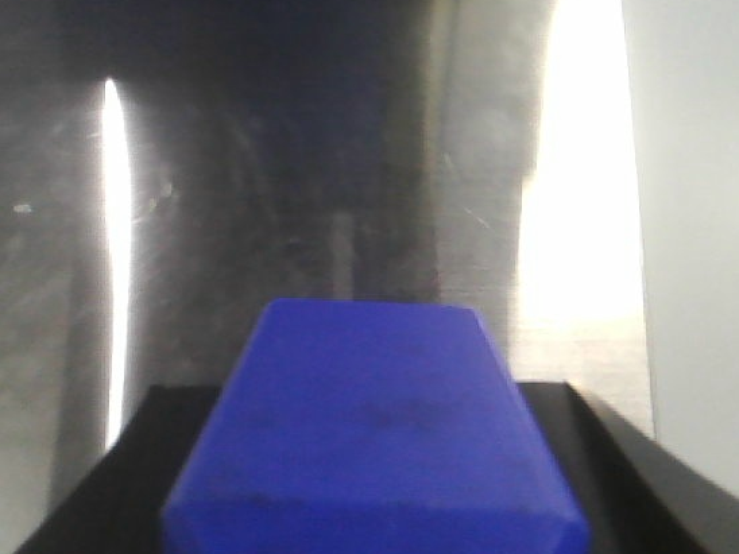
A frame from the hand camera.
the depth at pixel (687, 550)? 7.0 centimeters
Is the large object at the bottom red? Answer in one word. Blue
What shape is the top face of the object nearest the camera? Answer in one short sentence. It looks like a trapezoid, narrower at the far end.
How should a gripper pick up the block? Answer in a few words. Grip its opposite sides gently.
